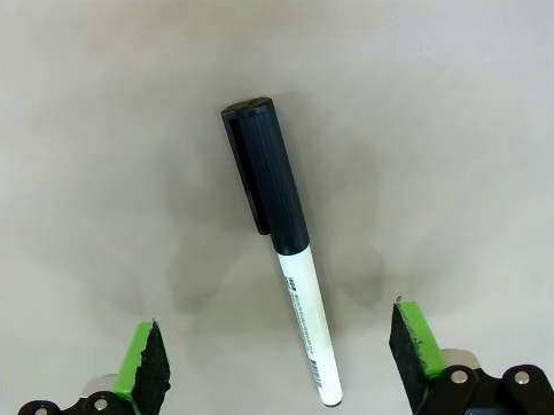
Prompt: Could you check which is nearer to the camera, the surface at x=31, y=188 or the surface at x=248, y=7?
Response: The surface at x=248, y=7

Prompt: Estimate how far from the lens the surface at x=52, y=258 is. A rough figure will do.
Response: 15 cm

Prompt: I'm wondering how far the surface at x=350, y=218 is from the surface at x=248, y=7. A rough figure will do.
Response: 8 cm

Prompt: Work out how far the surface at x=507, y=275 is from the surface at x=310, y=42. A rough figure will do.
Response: 12 cm

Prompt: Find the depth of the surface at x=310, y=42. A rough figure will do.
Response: 12 cm

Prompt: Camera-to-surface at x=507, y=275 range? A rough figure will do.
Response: 16 cm

